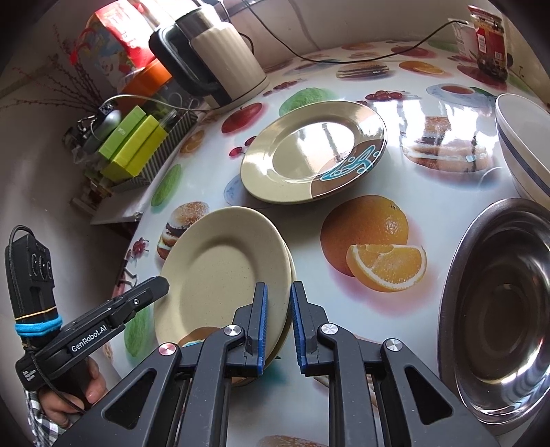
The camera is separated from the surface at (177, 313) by 0.174 meters.
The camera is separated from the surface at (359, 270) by 0.132 meters.
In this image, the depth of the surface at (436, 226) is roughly 0.116 meters.
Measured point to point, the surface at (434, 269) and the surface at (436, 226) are 0.031 meters apart.
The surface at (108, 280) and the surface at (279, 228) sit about 1.081 meters from each other.
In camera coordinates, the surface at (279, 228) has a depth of 0.179 meters.
